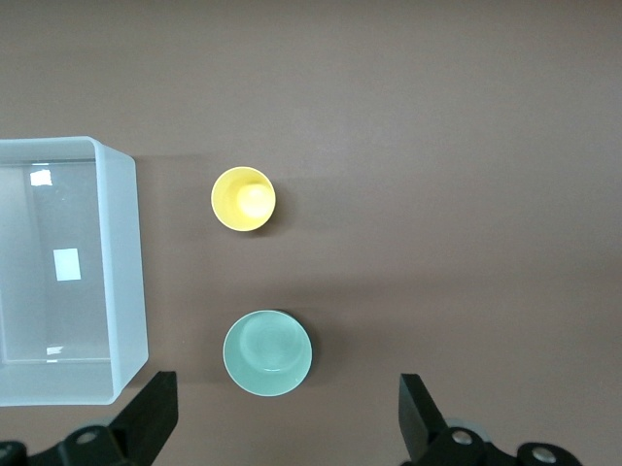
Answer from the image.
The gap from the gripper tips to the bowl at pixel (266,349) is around 40.1 cm.
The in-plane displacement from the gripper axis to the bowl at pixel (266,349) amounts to 5.9 cm left and 13.4 cm down.
